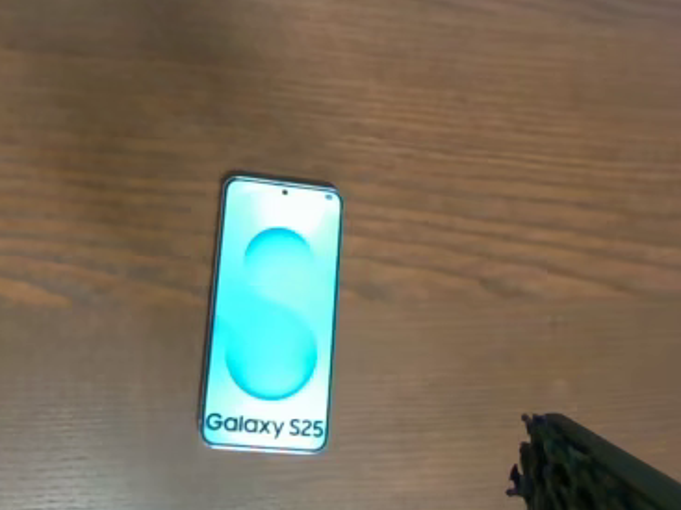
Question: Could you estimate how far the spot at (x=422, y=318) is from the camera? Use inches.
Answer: 14.5 in

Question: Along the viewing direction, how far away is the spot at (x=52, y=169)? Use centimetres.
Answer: 30.7 cm

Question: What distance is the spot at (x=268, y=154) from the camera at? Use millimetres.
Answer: 349 mm

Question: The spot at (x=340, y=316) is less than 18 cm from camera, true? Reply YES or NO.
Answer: NO

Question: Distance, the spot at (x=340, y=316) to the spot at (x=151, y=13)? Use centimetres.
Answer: 20.8 cm

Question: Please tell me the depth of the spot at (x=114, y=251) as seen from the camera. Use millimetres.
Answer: 313 mm

